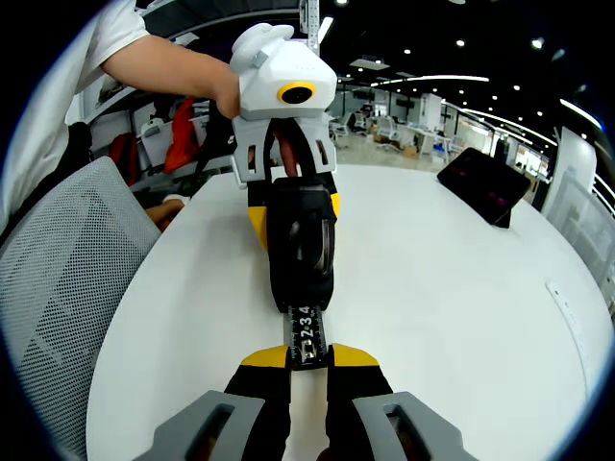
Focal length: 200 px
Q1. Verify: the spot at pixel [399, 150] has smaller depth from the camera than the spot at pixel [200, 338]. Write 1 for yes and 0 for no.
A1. 0

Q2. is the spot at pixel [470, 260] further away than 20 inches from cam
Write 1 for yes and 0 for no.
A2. 0

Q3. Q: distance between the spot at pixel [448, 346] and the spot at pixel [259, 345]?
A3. roughly 5.9 inches

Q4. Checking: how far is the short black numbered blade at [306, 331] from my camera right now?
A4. 5.0 inches.

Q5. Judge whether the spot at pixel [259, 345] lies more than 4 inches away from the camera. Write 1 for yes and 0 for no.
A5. 1

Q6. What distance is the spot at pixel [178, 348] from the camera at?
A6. 4.8 inches from the camera.

